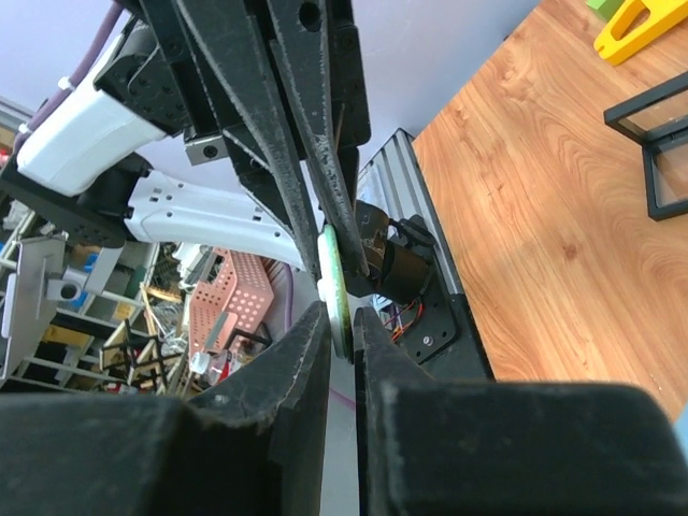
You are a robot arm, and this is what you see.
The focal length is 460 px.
The distance between the lens and pixel x=388, y=119 is 0.74 m.
Pixel x=59, y=127 has a depth from the camera of 0.36 m.
The z-distance from the camera to pixel x=599, y=195 is 0.40 m.
Taking depth into account, pixel x=397, y=350 and pixel x=635, y=178 are 0.37 m apart.
